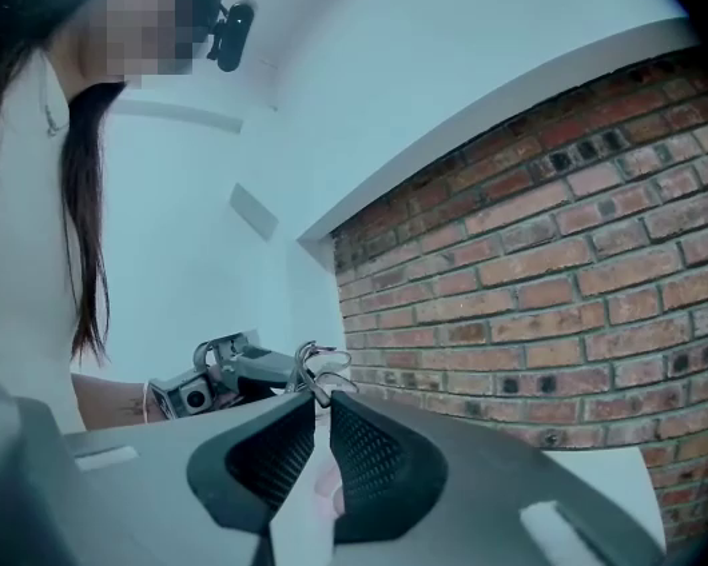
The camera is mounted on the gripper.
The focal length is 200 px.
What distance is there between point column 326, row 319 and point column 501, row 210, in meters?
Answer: About 0.632 m.
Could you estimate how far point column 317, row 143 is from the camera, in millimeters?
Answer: About 640 mm.
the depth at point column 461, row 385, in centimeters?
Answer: About 43.0 cm.
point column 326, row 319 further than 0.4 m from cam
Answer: Yes.
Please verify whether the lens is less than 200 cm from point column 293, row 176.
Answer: Yes.
